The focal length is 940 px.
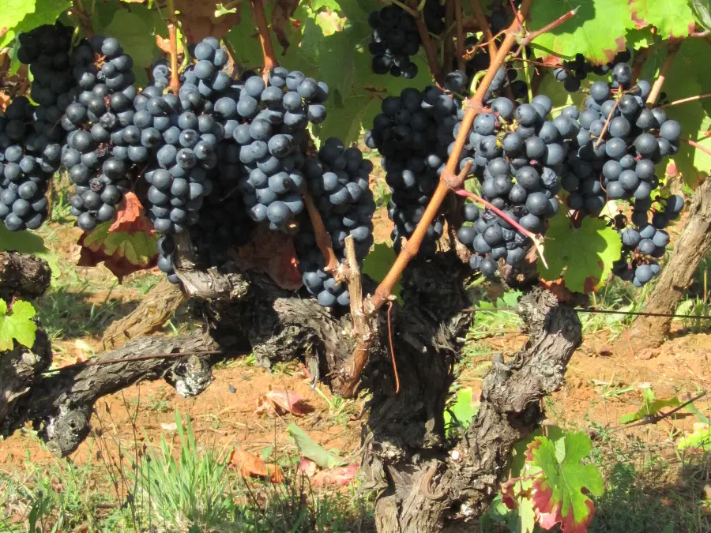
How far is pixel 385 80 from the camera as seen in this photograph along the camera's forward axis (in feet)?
6.70

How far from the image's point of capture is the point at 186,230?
1.61m

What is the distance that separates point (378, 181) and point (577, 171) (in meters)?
5.11

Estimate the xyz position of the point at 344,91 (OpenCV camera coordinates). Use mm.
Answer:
(-23, -348, 1876)

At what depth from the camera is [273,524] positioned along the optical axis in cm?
284

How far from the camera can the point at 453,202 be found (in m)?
1.92

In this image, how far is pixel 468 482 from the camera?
2221mm

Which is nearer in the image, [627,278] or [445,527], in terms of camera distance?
[627,278]

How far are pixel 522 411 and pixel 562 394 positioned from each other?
2.21 metres

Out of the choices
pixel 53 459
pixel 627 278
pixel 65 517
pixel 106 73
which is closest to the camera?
pixel 106 73

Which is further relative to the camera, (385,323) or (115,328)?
(115,328)

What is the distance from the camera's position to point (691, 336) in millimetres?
4595

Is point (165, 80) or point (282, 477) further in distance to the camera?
point (282, 477)

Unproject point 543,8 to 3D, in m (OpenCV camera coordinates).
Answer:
(0.32, -0.43, 1.57)

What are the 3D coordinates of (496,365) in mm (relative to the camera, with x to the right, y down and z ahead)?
(307, 215, 2042)

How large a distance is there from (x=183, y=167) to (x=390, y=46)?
524 millimetres

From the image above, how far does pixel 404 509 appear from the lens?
227cm

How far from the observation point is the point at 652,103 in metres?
1.62

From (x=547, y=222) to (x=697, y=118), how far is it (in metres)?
0.46

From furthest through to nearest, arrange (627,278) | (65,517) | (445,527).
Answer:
1. (65,517)
2. (445,527)
3. (627,278)

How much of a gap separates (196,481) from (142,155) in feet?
6.03

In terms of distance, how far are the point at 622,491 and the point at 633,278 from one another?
1.55 m

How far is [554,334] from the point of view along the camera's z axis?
192 centimetres
